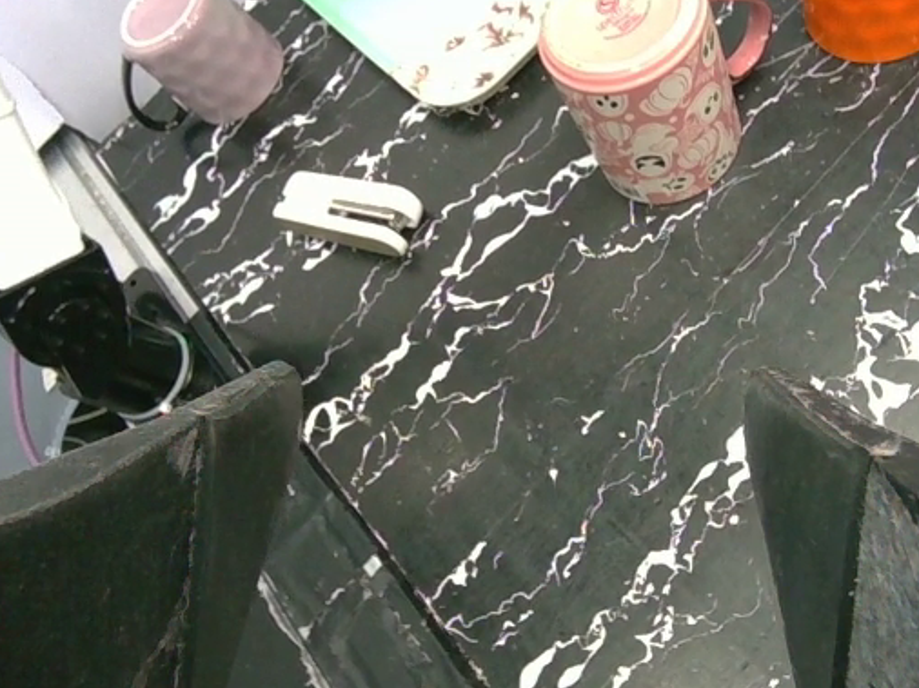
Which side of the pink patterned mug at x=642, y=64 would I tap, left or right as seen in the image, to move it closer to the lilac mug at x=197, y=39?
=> right
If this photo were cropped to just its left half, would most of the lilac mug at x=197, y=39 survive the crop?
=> yes
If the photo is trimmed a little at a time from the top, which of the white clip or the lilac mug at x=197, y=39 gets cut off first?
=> the lilac mug
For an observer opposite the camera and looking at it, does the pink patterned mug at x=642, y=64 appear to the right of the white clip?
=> no
